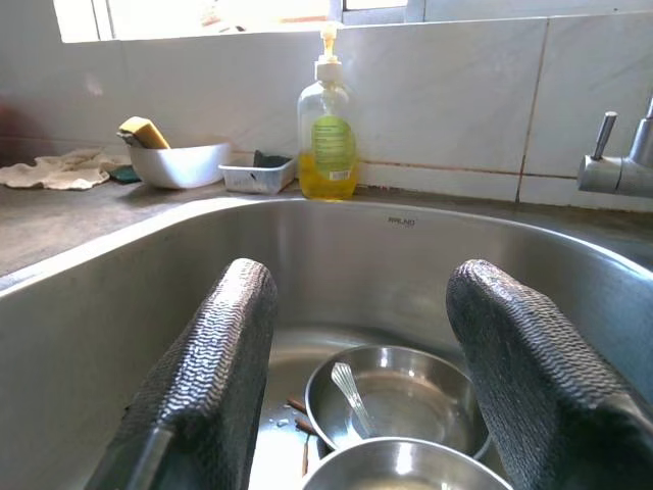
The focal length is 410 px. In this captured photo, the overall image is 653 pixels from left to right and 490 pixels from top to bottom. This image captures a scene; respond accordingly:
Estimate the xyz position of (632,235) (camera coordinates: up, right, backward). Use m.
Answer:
(0.005, 0.285, -0.383)

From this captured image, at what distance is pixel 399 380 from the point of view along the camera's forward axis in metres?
0.455

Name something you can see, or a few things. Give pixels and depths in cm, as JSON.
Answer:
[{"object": "spoon", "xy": [349, 390], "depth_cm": 36.5}]

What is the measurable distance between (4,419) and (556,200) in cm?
53.2

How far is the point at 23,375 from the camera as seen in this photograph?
11.48 inches

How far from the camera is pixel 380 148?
1.688 feet

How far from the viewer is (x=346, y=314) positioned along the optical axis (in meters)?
0.516

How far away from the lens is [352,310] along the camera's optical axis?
51.3cm

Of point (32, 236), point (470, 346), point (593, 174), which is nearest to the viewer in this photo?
point (470, 346)

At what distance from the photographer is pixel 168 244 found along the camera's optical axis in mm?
413

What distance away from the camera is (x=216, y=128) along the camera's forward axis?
603mm

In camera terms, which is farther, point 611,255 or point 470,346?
point 611,255

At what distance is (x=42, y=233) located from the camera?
39.5 centimetres

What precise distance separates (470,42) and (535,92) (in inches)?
3.39

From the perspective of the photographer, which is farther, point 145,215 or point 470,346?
point 145,215

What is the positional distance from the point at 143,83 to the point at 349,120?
0.373m

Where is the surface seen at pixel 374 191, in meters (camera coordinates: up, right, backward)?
(0.061, 0.060, -0.516)

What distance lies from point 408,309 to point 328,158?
20.2 centimetres
